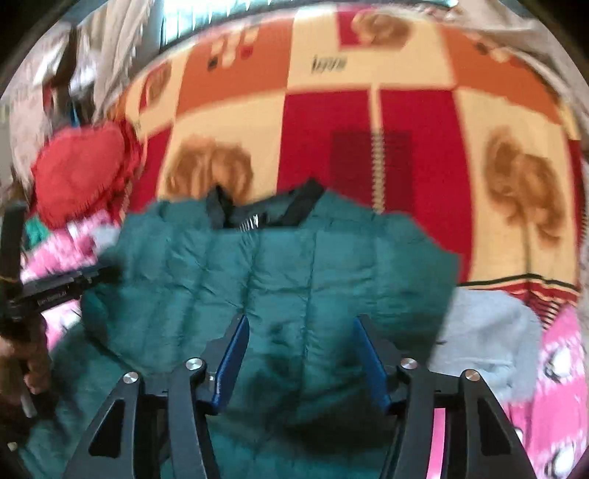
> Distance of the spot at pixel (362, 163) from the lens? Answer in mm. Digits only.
276
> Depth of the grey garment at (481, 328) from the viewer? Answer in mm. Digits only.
196
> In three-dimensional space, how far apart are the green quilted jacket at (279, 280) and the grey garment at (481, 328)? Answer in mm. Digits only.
249
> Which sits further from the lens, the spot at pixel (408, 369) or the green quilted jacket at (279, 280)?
green quilted jacket at (279, 280)
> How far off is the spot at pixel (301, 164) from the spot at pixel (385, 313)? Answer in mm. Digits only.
231
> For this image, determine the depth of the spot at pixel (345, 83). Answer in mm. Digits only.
257
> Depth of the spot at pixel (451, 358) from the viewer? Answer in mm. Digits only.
195
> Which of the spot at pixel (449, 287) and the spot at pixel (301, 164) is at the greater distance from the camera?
spot at pixel (301, 164)
